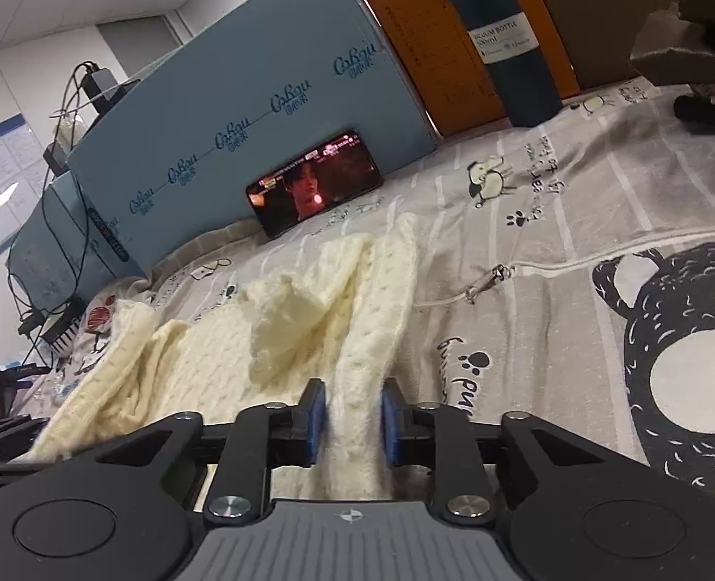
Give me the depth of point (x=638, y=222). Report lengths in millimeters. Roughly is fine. Maybe 173 mm.
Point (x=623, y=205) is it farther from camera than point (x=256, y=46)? no
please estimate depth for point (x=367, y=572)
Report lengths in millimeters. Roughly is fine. 44 mm or so.
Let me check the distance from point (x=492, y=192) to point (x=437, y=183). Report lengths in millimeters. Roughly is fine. About 54 mm, straight-line.
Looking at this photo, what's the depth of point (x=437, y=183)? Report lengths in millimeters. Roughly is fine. Roughly 306 mm.
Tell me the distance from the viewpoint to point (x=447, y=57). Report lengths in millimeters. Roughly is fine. Roughly 427 mm from the viewpoint.
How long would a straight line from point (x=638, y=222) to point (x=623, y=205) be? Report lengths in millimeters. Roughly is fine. My estimate is 21 mm.
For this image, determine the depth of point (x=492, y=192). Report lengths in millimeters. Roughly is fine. 264 mm or so.
